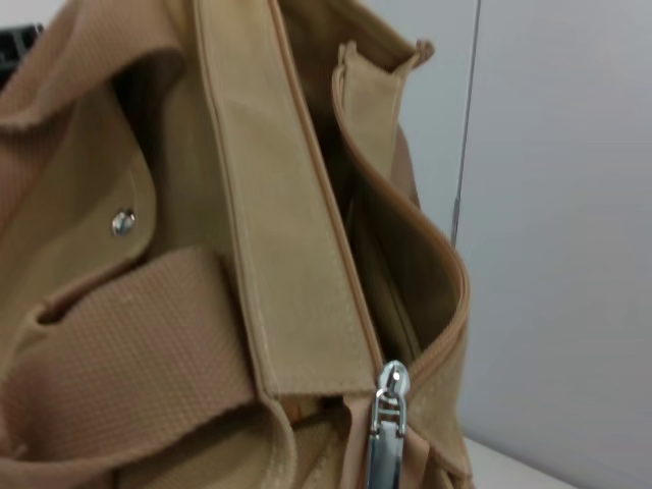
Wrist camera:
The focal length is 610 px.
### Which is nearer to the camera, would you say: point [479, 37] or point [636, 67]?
point [636, 67]

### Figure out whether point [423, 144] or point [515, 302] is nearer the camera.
point [515, 302]

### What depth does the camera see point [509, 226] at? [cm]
roughly 49.4 centimetres

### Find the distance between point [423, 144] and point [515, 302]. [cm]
roughly 16.8 centimetres

